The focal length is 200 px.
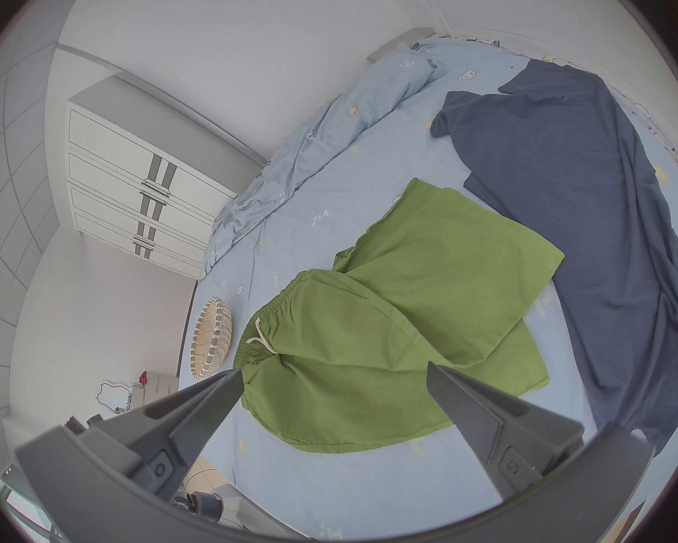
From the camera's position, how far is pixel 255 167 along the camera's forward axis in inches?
59.30

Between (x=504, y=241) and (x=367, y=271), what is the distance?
7.58 inches

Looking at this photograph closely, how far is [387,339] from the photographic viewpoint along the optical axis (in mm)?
252

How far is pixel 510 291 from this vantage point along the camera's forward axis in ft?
0.564

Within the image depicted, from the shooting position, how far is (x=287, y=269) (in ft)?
1.618

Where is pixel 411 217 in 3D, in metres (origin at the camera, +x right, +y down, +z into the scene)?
(0.113, -0.084, 0.297)

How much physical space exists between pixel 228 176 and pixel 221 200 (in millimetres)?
181

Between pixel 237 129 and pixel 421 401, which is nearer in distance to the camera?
pixel 421 401

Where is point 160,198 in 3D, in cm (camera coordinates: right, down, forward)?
(-134.7, -56.4, 112.6)

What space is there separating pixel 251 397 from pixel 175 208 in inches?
64.14

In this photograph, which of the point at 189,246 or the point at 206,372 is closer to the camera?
the point at 206,372

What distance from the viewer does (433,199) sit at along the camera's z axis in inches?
11.05

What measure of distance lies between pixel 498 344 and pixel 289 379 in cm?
32.4

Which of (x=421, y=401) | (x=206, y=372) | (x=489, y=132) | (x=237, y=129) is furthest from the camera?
(x=237, y=129)

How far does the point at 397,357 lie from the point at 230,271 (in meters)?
0.792

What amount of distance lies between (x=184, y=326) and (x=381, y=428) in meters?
3.636

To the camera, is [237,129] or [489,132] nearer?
[489,132]

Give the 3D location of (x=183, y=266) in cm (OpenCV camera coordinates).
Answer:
(-178.9, -6.1, 190.6)

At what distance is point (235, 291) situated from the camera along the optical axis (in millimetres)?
672

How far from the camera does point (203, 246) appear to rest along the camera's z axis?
5.516 feet

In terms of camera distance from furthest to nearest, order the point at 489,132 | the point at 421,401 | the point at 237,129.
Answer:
the point at 237,129
the point at 489,132
the point at 421,401

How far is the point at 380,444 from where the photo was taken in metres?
0.200

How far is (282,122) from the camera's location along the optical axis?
1285mm
